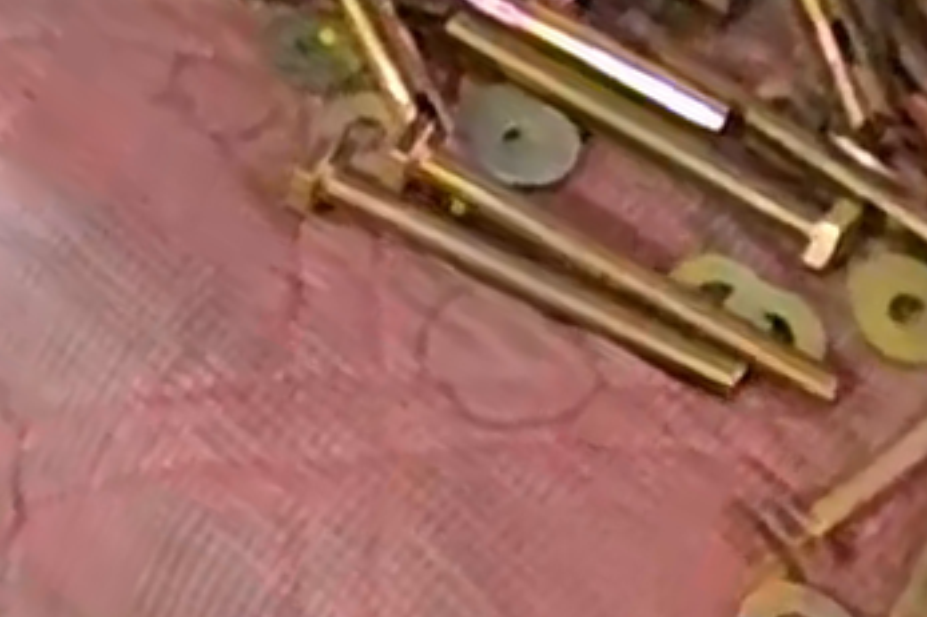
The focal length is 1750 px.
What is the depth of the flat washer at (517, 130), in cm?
39.8
